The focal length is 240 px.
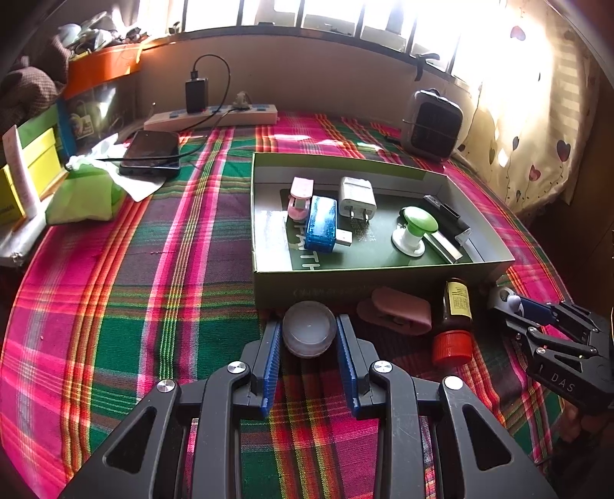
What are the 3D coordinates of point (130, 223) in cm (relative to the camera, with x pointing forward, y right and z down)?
(17.4, -16.4, -3.5)

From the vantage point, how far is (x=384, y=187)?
25.8 centimetres

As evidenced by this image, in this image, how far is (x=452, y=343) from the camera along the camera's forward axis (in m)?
0.116

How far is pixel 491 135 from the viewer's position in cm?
45.5

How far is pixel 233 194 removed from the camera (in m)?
0.216

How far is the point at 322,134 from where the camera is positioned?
0.375 meters

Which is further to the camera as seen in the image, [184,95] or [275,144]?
[184,95]

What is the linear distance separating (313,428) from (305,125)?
1.500ft

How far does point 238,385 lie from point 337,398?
0.067 meters

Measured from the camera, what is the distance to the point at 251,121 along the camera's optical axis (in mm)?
367

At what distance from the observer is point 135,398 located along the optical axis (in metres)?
0.090

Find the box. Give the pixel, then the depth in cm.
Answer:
(385, 280), 13.8 cm

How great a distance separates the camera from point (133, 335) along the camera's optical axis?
4.51 inches

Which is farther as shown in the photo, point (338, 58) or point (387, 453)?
point (338, 58)

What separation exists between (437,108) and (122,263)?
1.672 feet

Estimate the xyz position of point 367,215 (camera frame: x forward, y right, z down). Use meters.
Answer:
(0.211, 0.057, -0.042)

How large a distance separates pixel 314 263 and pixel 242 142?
23.9cm

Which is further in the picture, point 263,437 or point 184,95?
point 184,95
